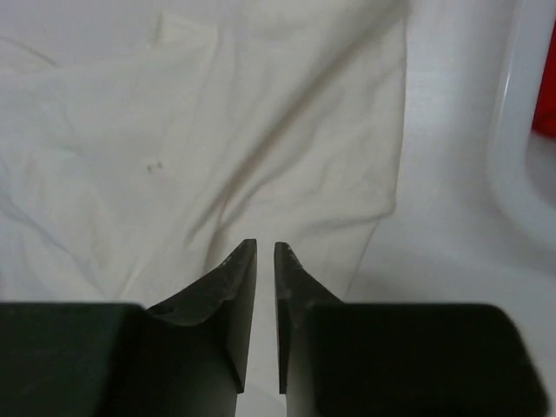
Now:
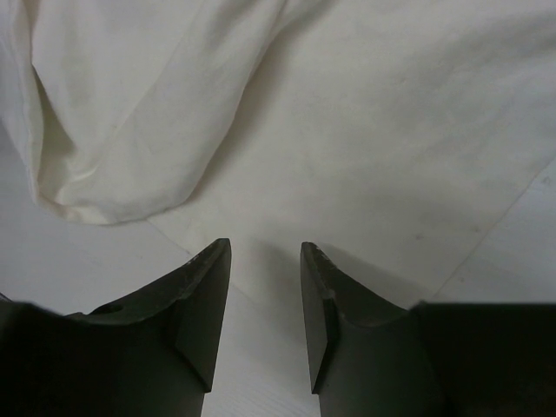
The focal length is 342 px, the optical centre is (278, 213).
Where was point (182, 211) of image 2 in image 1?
hidden
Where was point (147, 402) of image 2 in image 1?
on the gripper
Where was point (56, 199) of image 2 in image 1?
hidden
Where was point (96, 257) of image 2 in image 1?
hidden
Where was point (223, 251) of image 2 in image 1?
on the gripper
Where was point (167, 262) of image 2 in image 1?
hidden
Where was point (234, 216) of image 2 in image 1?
hidden
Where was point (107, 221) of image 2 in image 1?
hidden
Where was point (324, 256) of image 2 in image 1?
on the gripper
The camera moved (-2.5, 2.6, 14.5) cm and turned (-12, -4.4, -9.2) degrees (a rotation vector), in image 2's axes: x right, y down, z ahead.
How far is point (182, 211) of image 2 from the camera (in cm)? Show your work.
Match in image 1: hidden, so can't triangulate
Estimated depth ≈ 20.4 cm
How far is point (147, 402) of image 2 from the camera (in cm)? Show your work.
Match in image 1: it moves with the camera, so can't triangulate
Estimated depth ≈ 6.6 cm
